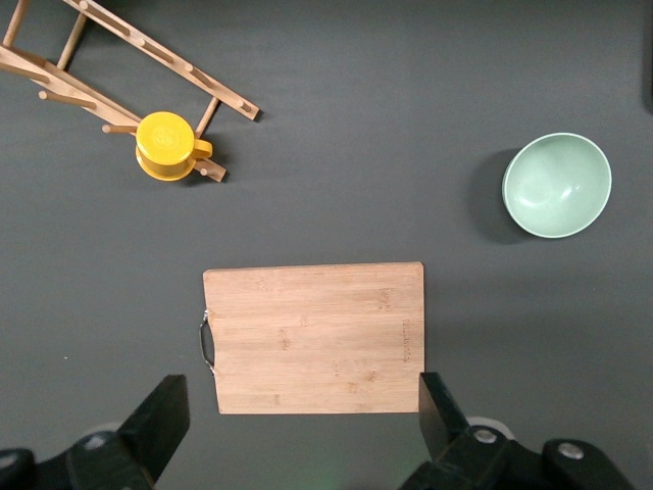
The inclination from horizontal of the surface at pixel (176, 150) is 25°.
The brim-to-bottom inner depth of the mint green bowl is 0.039 m.
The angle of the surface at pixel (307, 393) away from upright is 90°.
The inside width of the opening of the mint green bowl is 0.121 m.
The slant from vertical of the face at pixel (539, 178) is 86°.
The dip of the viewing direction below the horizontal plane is 80°.
